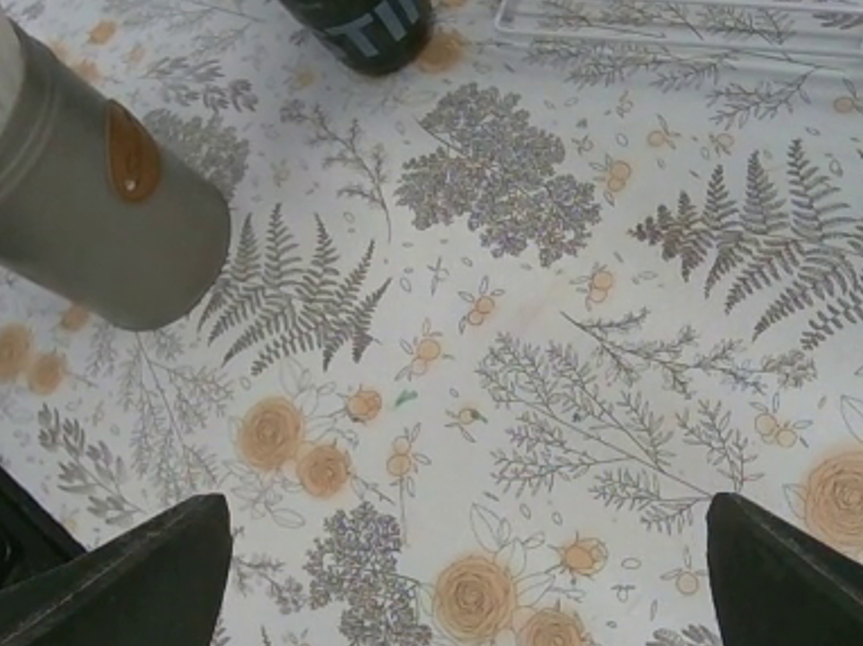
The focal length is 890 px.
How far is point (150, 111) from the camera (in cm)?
58.3
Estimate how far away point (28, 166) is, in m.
0.399
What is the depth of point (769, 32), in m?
0.440
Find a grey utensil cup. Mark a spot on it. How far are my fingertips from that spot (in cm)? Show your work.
Where the fingertips would meet: pixel (464, 517), depth ~ 14.9 cm
Grey utensil cup: pixel (73, 202), depth ~ 42.7 cm
Ahead = object depth - fingertip depth = 42.7 - 14.9 = 27.8 cm
Right of the fingertips ~ -19.2 cm
Down from the fingertips ~ -11.6 cm
Straight-line distance = sqrt(ahead**2 + right**2 + down**2) = sqrt(27.8**2 + (-19.2)**2 + (-11.6)**2) = 35.7 cm
